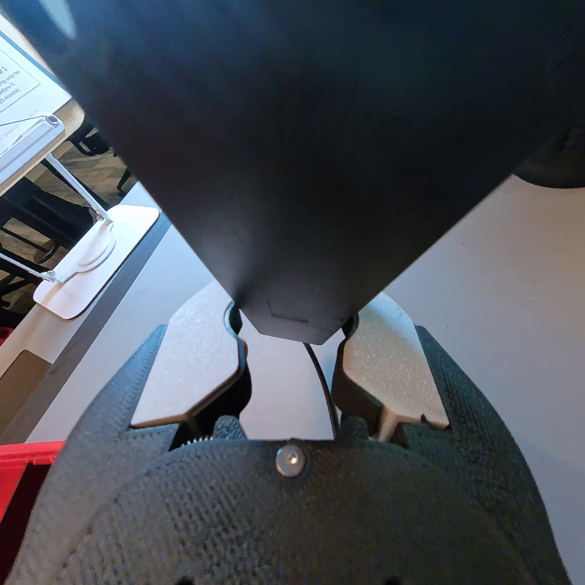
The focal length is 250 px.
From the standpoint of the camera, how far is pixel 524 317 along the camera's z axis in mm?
187

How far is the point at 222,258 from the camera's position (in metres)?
0.070

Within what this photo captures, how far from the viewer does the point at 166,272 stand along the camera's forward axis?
350 mm

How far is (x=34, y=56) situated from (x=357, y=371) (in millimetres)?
526

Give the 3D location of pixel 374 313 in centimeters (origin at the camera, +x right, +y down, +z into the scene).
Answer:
(3.2, 0.8, 9.6)

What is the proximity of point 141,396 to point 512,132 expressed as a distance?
9.0 cm

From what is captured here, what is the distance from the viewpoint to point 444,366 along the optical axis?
0.075m

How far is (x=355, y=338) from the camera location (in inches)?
3.35

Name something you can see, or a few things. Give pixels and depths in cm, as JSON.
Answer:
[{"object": "black USB hub", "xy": [284, 158], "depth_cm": 3.9}, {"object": "red bin", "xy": [19, 459], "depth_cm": 15.0}, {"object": "white table", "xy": [474, 317], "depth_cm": 19.8}]

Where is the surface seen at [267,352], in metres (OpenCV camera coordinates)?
(-0.025, 0.059, 0.241)

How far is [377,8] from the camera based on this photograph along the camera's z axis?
0.025m

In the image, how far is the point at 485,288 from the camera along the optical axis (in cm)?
20.6

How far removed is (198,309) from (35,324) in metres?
0.470

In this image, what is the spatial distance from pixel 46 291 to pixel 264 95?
0.570m

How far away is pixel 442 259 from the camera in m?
0.230

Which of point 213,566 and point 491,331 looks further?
point 491,331

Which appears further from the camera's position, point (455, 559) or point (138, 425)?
point (138, 425)
